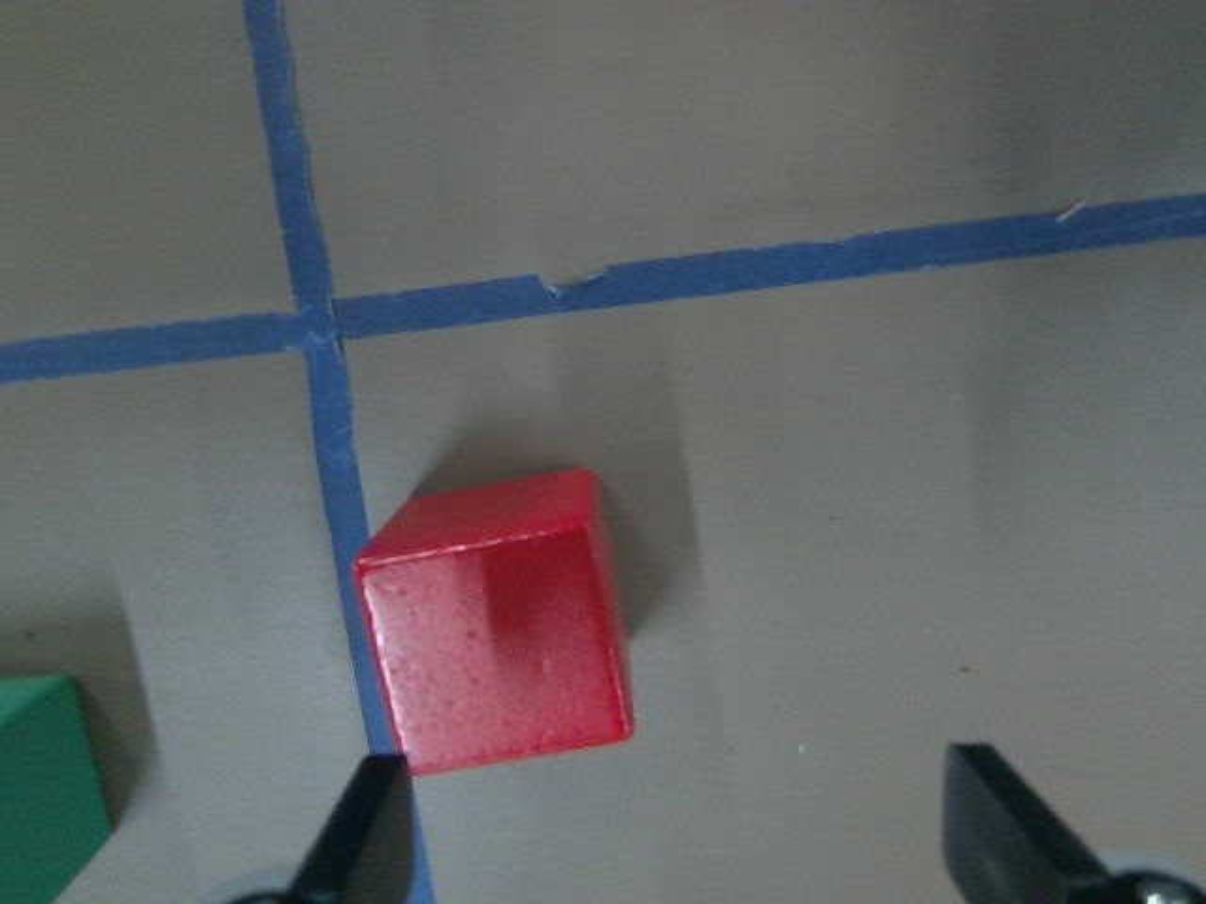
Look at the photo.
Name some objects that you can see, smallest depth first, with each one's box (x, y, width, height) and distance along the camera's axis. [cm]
1. red cube: [356, 469, 279, 305]; 17.5 cm
2. green block: [0, 676, 111, 228]; 21.3 cm

